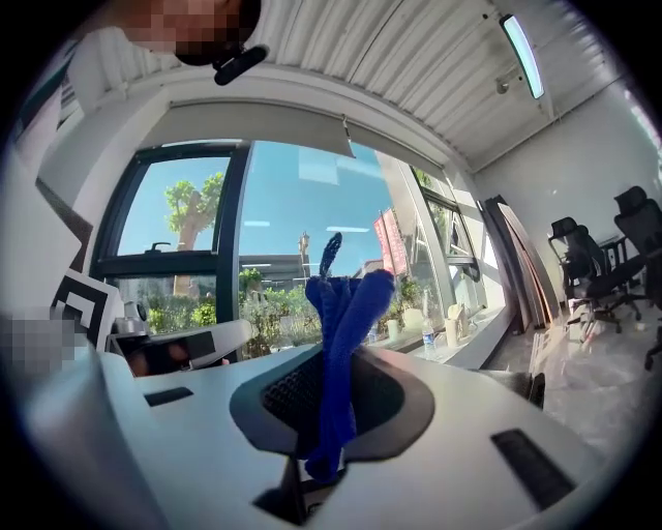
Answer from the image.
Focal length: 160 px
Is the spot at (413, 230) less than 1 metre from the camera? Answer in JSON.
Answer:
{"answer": false}
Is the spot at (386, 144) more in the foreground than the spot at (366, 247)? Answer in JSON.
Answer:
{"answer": false}
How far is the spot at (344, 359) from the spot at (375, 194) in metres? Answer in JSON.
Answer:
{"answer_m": 1.61}
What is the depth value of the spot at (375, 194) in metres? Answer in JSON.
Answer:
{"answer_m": 1.44}
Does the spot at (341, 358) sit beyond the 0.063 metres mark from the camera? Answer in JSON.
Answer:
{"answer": true}
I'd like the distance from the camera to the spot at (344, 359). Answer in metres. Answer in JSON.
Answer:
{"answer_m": 0.09}
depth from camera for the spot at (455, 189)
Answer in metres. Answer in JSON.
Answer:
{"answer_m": 1.86}
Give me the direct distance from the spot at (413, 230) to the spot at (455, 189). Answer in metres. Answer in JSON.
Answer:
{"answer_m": 1.29}
